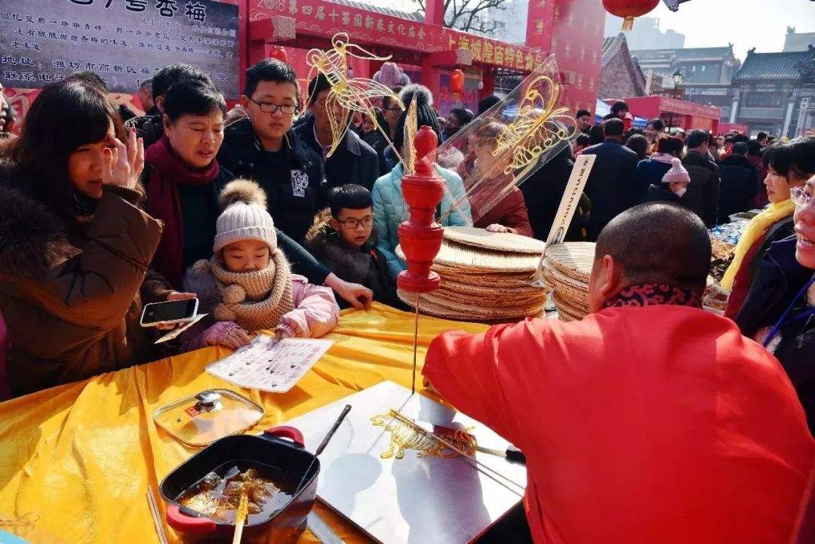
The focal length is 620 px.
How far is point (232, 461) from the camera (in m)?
1.15
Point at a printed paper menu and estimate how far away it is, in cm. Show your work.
Location: (270, 362)
Opposite edges: (211, 373), (333, 341)
Apparent size = sqrt((333 - 211)^2 + (373 - 341)^2) = 126 px
Physical size ≈ 32.4 cm
Distance = focal length * physical size / apparent size = 620 * 32.4 / 126 = 159.4 cm
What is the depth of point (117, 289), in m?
1.40
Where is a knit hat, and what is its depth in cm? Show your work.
Location: (244, 216)
Opposite edges: (237, 179), (247, 239)
Apparent size = sqrt((247 - 237)^2 + (239 - 179)^2) = 61 px
Physical size ≈ 17.9 cm
Distance = focal length * physical size / apparent size = 620 * 17.9 / 61 = 181.9 cm
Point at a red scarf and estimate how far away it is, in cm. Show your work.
Location: (172, 204)
Opposite edges: (165, 135), (170, 281)
Apparent size = sqrt((170 - 165)^2 + (281 - 135)^2) = 146 px
Physical size ≈ 43.1 cm
Distance = focal length * physical size / apparent size = 620 * 43.1 / 146 = 183.0 cm
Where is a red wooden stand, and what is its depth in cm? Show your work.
Location: (421, 219)
Opposite edges: (418, 293), (426, 126)
Apparent size = sqrt((426 - 418)^2 + (293 - 126)^2) = 167 px
Physical size ≈ 37.3 cm
Distance = focal length * physical size / apparent size = 620 * 37.3 / 167 = 138.5 cm
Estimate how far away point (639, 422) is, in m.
1.00
